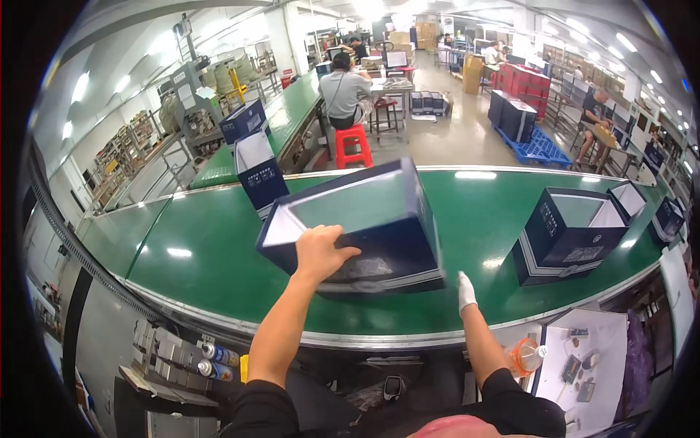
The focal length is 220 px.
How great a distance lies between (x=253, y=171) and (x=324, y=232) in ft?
1.78

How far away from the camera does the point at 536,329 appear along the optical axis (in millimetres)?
485

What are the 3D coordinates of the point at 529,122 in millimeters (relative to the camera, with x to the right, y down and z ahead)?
(1996, -1167, 2005)

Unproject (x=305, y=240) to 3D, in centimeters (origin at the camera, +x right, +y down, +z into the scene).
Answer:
(-10.5, 3.9, 37.6)

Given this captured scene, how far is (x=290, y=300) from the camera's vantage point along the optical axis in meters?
0.33

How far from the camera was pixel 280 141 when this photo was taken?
1490 millimetres

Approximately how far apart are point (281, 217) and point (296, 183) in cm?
68.8

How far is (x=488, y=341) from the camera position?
0.40 m

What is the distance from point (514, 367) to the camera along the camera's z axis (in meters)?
0.35

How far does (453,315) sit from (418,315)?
128 millimetres

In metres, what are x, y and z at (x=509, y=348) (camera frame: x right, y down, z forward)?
(0.365, 0.331, 0.409)

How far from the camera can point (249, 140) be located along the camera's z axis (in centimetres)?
92.4

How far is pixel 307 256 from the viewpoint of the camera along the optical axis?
361 millimetres

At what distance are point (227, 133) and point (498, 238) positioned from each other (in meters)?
1.65

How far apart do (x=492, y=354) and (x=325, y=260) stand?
0.41 metres

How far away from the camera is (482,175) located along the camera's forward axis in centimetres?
102.8

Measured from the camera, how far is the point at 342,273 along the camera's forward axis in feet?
1.71

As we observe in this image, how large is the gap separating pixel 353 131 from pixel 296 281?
2002mm
